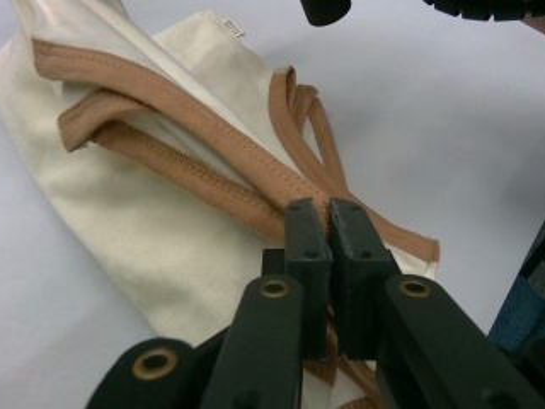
Q: Which is at less depth: the spot at pixel (532, 140) or the spot at pixel (351, 264)? Format: JSON
A: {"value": "spot at pixel (351, 264)"}
Q: Would the spot at pixel (101, 317) be farther from the viewpoint than the spot at pixel (143, 77)? Format: JSON
A: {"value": true}
Q: Report the depth value at the spot at pixel (200, 266). (Unit: inches) Format: JSON
A: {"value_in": 6.1}
Q: What's the depth of the spot at pixel (283, 109) in this frame? (Unit: inches) Format: JSON
A: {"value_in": 8.4}
